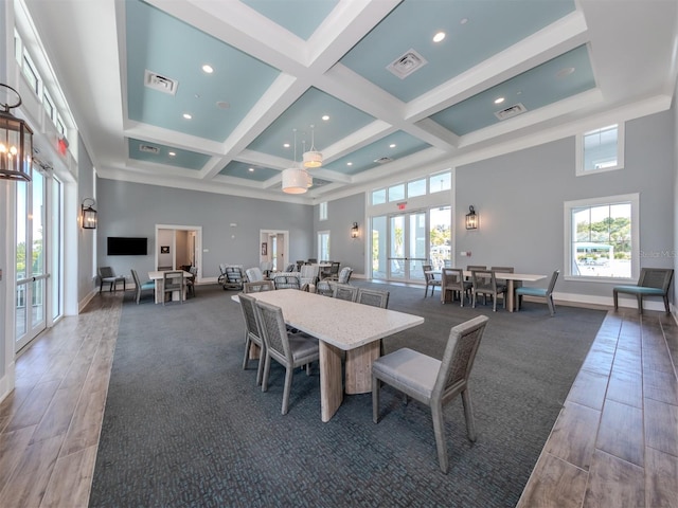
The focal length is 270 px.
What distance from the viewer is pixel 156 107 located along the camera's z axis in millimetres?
5391

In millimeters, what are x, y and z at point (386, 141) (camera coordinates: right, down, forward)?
(1254, -3002, 7246)

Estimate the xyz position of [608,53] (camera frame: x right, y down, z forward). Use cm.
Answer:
(375, -279, 379)

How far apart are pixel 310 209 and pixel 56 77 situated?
9921mm

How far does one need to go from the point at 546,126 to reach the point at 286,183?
5.83 metres

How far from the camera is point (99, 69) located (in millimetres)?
3932

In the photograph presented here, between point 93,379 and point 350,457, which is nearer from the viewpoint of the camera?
point 350,457

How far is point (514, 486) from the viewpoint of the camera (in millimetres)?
1438

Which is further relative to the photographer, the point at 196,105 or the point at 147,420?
the point at 196,105

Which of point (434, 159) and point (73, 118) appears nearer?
point (73, 118)

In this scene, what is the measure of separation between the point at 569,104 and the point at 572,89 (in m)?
0.41

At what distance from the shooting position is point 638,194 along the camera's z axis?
17.1ft

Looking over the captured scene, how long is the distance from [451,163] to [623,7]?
197 inches

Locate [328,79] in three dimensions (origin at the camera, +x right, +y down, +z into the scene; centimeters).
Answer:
(-16, -269, 421)

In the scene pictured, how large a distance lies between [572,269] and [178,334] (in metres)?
7.90

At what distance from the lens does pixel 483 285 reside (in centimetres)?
584

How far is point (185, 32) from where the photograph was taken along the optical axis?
3.54m

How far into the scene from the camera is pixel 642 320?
4.43 meters

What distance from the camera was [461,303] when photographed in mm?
5922

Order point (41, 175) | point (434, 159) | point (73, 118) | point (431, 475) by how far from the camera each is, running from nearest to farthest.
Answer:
point (431, 475), point (41, 175), point (73, 118), point (434, 159)

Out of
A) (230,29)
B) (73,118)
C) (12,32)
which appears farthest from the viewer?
(73,118)

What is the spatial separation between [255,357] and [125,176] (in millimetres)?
8990

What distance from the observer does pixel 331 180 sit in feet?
32.8
